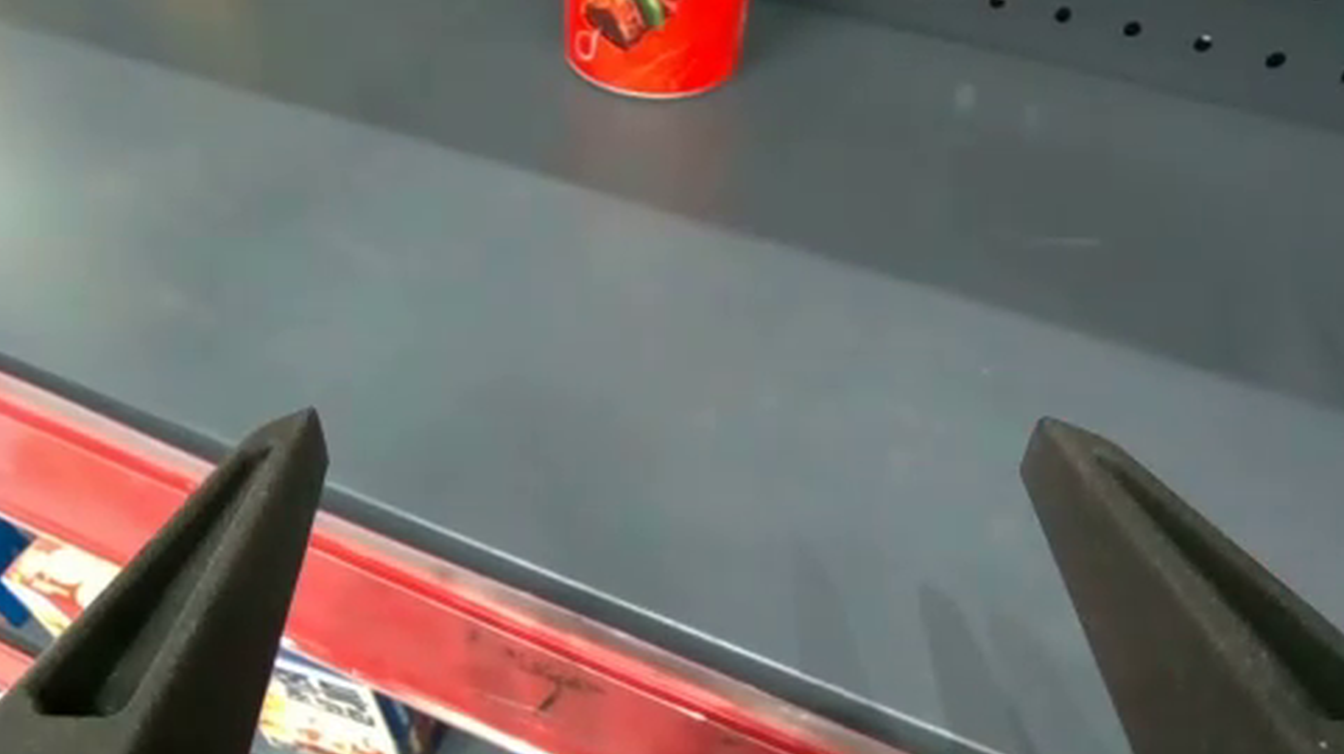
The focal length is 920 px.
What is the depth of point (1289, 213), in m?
0.304
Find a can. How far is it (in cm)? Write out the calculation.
Position in the image: (655, 20)
Opposite edges: (565, 33), (741, 33)
Apparent span = 741 - 565 = 176 px
True span ≈ 6.8 cm
Depth = focal length · true span / apparent span = 920 · 6.8 / 176 = 35.5 cm
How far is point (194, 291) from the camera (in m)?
0.278
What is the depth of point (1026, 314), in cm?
27.7
